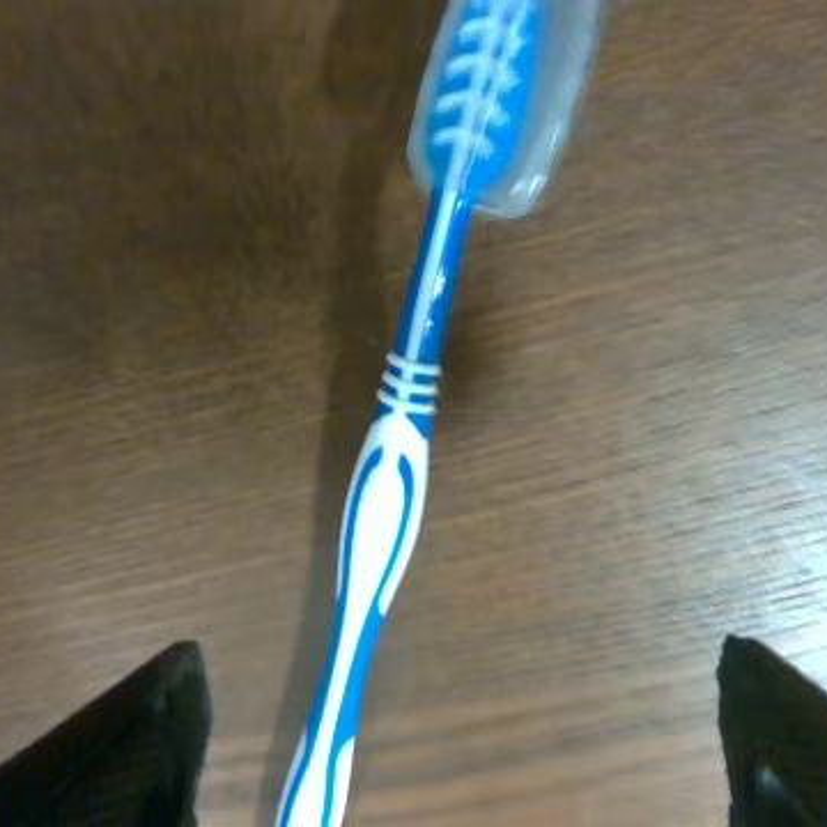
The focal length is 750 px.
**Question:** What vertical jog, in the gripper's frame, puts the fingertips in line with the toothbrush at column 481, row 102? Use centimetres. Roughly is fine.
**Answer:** 7 cm up

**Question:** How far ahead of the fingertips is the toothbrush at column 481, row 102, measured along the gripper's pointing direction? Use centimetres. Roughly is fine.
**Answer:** about 5 cm

